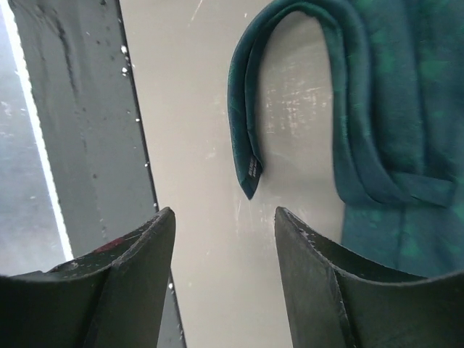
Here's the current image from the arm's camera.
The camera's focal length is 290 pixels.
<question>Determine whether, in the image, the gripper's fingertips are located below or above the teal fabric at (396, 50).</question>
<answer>In the image, the gripper's fingertips are below the teal fabric at (396, 50).</answer>
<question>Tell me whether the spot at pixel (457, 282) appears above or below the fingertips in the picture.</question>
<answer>In the picture, the spot at pixel (457, 282) is below the fingertips.</answer>
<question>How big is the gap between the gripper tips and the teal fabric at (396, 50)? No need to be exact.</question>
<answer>About 5 in straight-line.</answer>
